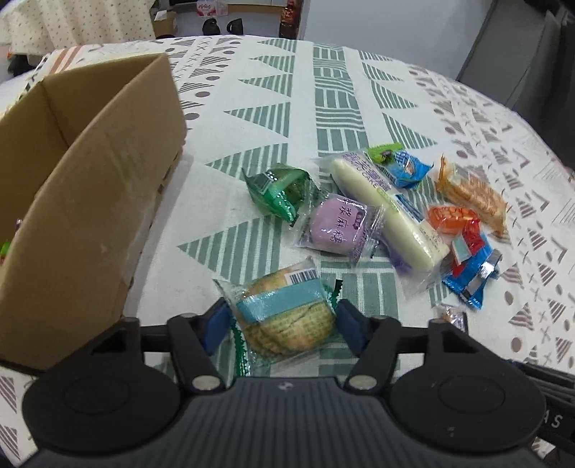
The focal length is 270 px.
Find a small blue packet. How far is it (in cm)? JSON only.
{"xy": [403, 164], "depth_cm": 21.3}
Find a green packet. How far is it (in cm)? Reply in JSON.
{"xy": [279, 193], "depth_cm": 17.3}
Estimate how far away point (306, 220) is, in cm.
18.3
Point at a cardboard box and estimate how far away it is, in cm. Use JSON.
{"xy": [90, 202], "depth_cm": 9.7}
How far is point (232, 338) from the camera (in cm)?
14.6
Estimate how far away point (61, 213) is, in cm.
7.9
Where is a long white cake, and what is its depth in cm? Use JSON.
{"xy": [385, 212], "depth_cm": 17.8}
